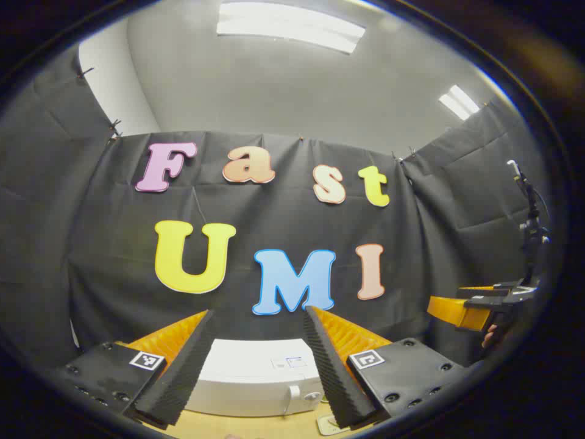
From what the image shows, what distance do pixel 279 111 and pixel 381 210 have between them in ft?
5.782

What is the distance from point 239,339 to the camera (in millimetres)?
618

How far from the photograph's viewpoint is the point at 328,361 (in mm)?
69

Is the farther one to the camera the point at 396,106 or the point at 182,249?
the point at 396,106

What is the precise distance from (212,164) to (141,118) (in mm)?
1686

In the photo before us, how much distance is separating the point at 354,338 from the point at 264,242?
0.741 m

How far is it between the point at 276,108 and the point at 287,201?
170.8cm

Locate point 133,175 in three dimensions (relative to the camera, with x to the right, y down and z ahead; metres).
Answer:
(-0.797, -0.270, 0.724)

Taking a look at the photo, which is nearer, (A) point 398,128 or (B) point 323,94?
(B) point 323,94

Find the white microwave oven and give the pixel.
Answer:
(253, 378)

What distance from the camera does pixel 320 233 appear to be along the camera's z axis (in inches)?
35.56

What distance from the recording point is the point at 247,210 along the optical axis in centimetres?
84.4

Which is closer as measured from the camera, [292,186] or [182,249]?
[182,249]

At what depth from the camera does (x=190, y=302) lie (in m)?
0.611

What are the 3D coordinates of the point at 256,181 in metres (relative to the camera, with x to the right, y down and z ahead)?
(-0.169, -0.212, 0.919)

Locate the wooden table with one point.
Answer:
[247, 425]

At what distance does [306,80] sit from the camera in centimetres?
157.4

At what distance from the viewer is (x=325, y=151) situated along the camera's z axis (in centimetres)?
116.0

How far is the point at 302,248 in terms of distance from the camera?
84.9cm
